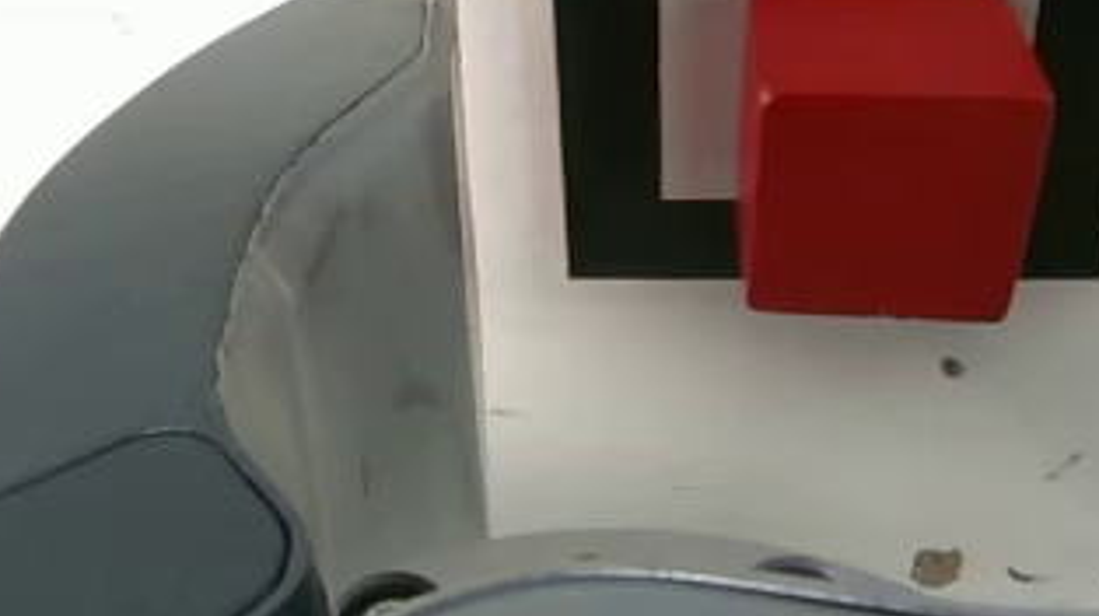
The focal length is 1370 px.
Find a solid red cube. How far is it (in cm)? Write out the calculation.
Position in the image: (894, 92)
Edges: (744, 138), (1044, 152)
Size in pixels = √((1044 - 744)² + (152 - 138)²) = 300 px
Actual size ≈ 4.1 cm
Distance from the camera = focal length · actual size / size in pixels = 1370 · 4.1 / 300 = 18.7 cm
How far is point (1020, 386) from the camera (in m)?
0.263
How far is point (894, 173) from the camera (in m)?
0.194
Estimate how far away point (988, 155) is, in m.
0.190
